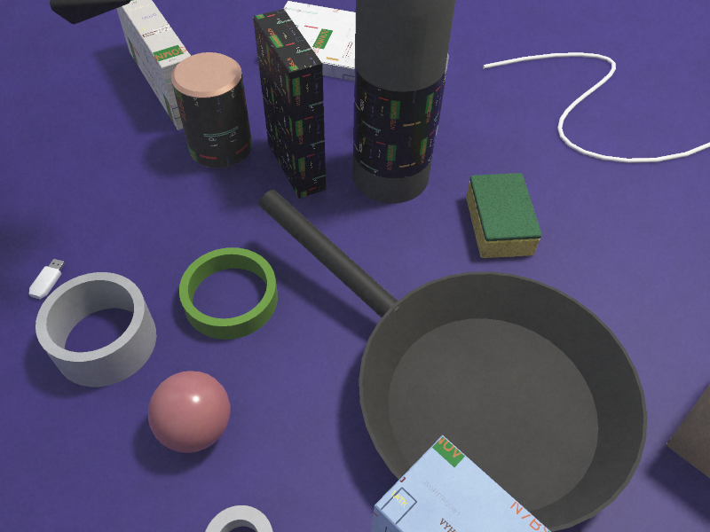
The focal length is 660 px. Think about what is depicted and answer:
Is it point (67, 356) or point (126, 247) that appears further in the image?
point (126, 247)

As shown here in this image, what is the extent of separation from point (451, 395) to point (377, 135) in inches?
10.44

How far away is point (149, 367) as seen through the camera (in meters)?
0.615

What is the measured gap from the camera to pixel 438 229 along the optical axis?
720mm

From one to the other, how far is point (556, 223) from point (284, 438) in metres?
0.374

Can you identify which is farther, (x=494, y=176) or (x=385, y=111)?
(x=494, y=176)

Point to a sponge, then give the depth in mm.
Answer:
(502, 215), 686 mm

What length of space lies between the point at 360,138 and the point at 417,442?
0.311 m

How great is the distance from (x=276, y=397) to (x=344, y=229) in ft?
0.679

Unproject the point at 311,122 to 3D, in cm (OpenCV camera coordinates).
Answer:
(-4.3, -14.3, 66.4)

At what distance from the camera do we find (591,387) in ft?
1.978

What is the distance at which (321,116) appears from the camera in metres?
0.663

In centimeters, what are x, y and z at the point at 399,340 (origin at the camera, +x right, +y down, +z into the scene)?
(4.2, 7.0, 61.6)

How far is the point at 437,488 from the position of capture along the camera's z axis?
0.376 meters

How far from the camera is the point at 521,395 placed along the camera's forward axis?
60.0cm

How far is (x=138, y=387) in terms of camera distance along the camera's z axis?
603mm

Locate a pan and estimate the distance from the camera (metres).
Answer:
(495, 381), 0.608 metres

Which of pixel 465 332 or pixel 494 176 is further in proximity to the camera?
pixel 494 176

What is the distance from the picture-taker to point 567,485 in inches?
21.73

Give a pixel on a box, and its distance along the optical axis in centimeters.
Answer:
[292, 100], 63.1 centimeters
